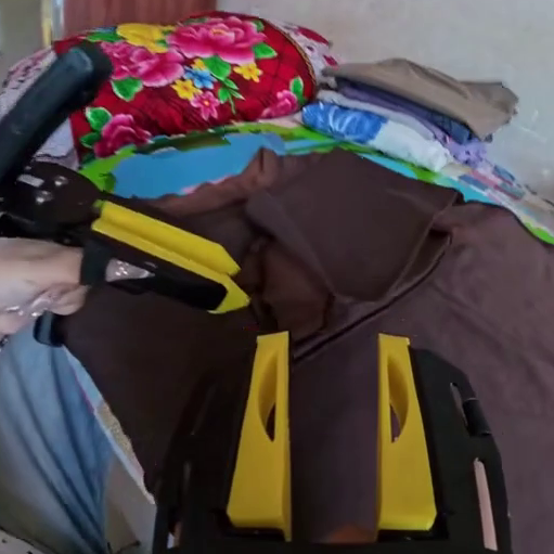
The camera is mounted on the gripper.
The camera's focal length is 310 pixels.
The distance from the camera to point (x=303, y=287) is 12.9 inches.
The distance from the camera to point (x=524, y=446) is 7.0 inches.
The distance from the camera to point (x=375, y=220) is 17.5 inches.
